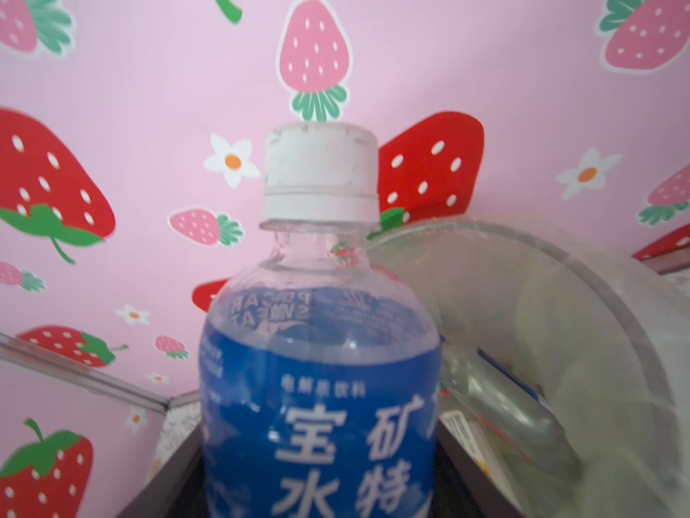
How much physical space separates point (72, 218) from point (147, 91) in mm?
227

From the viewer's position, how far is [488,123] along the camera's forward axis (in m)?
0.314

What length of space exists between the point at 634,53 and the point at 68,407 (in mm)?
1054

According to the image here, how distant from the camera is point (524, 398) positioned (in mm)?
368

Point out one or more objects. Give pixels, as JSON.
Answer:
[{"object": "blue-label bottle", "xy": [319, 381]}]

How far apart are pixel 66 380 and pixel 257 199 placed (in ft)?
2.193

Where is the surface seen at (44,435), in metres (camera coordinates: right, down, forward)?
(-0.625, 0.343, 0.556)

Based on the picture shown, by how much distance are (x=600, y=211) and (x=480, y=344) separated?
225 millimetres

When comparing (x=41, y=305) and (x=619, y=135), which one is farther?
(x=41, y=305)

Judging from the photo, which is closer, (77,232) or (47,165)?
(47,165)

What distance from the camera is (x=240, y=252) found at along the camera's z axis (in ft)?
1.394

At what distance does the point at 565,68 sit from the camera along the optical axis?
0.283 meters

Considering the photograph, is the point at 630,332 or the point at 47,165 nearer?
the point at 630,332

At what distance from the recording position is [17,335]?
1.763 feet

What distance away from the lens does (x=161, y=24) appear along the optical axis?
0.231 metres

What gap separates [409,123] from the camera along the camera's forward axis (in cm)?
30.8

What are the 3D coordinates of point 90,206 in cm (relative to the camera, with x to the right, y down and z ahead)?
(-33.3, -6.5, 35.0)

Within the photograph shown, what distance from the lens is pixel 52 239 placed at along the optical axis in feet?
1.255
